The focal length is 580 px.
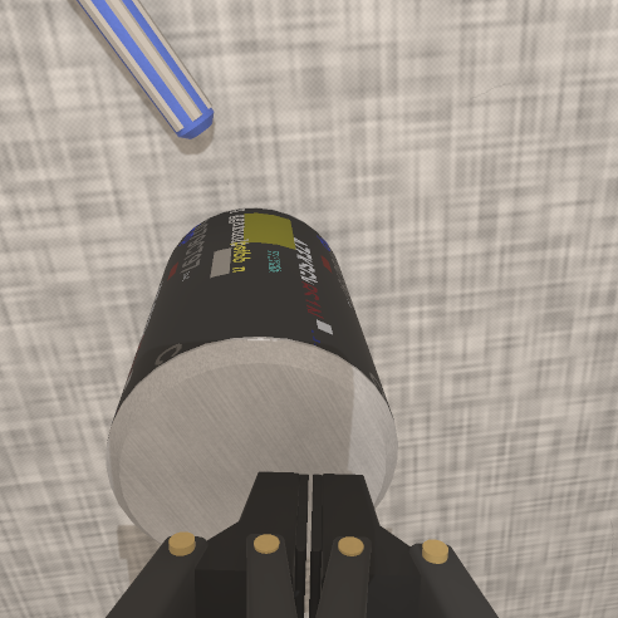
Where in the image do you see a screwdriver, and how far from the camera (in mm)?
(130, 33), 181 mm

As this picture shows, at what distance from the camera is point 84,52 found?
19.7 cm

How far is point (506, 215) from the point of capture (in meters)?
0.238

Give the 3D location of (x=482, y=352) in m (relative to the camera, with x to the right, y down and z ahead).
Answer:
(0.081, 0.020, 0.268)

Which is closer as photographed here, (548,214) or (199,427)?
(199,427)

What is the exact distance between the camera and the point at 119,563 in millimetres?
307

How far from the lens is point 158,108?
0.195 metres

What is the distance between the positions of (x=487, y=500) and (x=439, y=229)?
0.526ft

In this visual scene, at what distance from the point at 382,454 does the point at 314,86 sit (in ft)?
0.441

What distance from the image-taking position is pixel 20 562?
0.986 feet

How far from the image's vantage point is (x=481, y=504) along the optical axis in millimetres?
313

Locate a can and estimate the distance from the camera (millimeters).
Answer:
(246, 379), 132 millimeters

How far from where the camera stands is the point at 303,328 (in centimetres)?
14.1

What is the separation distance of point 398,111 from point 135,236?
113mm

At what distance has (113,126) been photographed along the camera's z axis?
0.209 m

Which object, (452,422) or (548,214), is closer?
(548,214)

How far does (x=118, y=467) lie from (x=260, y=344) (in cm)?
4.7

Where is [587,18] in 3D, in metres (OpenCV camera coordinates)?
(0.102, -0.106, 0.206)

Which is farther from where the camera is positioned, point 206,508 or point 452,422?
point 452,422
